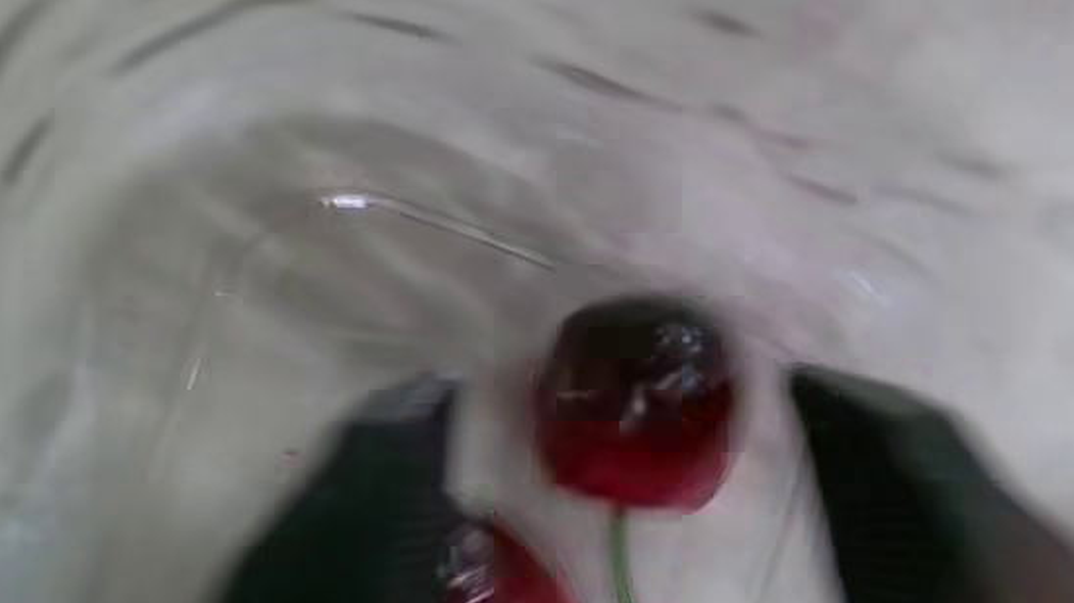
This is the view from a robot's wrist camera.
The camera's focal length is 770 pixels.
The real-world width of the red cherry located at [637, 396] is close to 0.029 meters.
